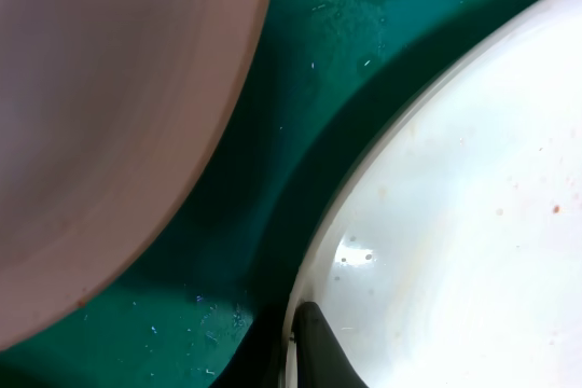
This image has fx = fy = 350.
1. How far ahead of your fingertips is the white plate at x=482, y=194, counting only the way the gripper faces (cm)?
1.4 cm
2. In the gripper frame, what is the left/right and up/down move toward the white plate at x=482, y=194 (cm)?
right: 5.3 cm, up: 3.1 cm
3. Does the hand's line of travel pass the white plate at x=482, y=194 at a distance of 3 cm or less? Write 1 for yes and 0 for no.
0
